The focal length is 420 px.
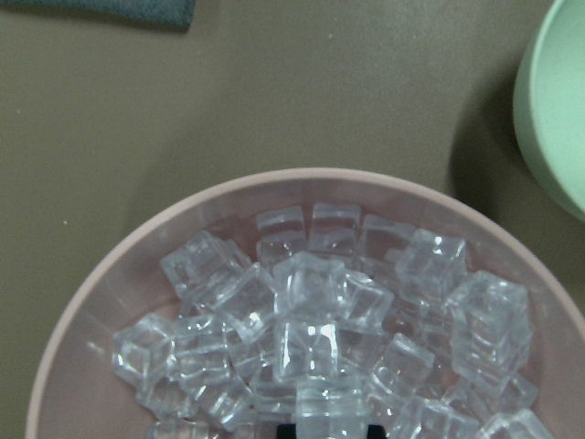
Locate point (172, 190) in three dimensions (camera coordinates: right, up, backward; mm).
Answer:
(-69, 16, -240)

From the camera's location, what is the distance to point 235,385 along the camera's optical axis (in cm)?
18.5

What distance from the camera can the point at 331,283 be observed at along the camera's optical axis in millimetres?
170

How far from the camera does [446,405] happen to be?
18.6 centimetres

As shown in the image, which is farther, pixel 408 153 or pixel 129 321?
pixel 408 153

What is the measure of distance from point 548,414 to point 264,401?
0.114m

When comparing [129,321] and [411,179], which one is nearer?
[129,321]

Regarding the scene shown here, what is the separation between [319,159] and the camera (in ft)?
0.775

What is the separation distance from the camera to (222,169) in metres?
0.238

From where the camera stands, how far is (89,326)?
0.521 feet

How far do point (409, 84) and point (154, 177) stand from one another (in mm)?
152

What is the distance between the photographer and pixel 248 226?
172mm

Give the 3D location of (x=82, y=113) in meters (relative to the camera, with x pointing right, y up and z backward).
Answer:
(-0.120, 0.060, -0.241)

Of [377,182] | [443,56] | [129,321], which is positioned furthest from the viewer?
[443,56]

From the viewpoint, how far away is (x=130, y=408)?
19.0 centimetres

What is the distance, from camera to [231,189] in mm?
144

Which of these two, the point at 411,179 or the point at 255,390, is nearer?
the point at 255,390

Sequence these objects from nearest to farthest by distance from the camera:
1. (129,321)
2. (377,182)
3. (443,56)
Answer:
(377,182) < (129,321) < (443,56)

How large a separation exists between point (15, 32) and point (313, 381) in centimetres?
25.2

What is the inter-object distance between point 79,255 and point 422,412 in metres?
0.199

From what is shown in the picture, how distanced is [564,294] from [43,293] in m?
0.257

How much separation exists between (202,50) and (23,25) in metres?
0.106

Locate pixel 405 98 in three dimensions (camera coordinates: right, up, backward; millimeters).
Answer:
(62, 66, -234)
